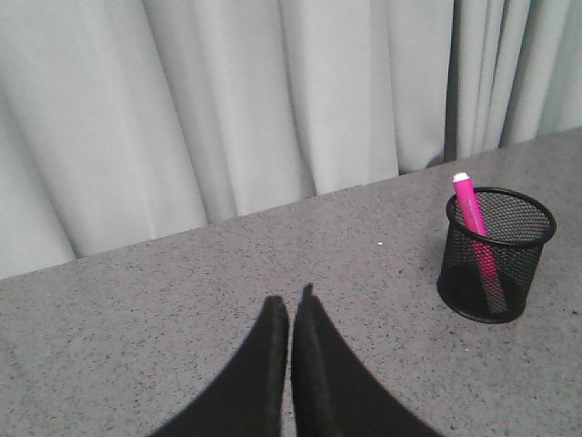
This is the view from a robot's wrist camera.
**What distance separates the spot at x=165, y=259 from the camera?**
Approx. 51.5 centimeters.

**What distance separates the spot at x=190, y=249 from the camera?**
Approx. 52.8 centimeters.

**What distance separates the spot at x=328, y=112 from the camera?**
Approx. 55.4 centimeters.

